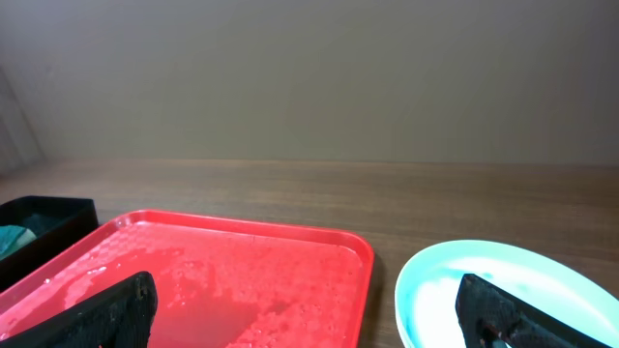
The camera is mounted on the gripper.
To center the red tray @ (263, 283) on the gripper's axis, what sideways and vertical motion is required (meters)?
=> 0.049 meters to the left, 0.185 meters down
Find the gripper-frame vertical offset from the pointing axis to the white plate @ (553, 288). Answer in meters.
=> 0.147 meters down
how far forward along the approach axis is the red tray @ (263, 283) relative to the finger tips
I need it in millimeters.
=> approximately 193 millimeters
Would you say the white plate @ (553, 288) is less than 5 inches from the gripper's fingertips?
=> no
